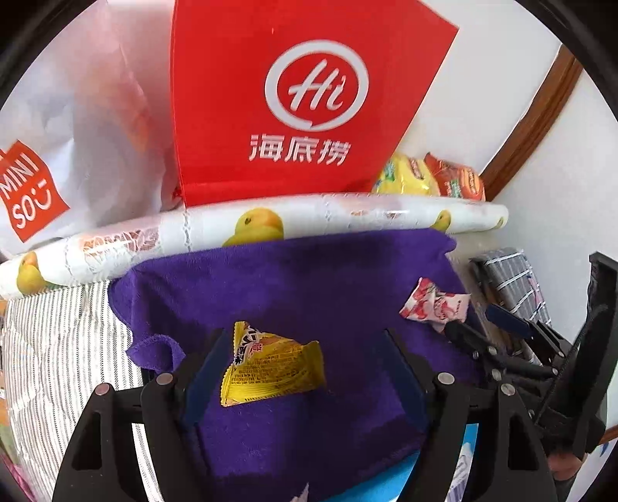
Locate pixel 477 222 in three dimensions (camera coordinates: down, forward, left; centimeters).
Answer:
(-7.9, 32.8, -29.9)

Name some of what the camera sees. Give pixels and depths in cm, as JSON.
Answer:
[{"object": "purple towel", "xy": [309, 278], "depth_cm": 22.7}, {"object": "yellow packet", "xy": [270, 367], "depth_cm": 13.7}]

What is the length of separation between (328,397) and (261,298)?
103 mm

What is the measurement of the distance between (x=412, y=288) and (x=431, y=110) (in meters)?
0.309

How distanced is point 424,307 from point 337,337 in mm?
104

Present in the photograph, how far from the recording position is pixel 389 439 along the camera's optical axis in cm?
16.0

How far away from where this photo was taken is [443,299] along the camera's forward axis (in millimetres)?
236

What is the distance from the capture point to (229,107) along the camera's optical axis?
14.4 cm

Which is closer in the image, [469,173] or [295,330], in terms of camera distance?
[295,330]

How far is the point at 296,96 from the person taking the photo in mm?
149

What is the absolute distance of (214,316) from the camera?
18.7 centimetres

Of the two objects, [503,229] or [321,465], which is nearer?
[321,465]

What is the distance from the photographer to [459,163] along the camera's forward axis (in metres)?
0.431

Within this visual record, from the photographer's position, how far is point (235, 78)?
4.83 inches

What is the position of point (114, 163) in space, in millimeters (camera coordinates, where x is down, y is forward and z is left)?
(-84, 131, 154)

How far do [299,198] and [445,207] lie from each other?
211mm

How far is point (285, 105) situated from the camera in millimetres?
154

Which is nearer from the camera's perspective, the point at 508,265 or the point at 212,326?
the point at 212,326
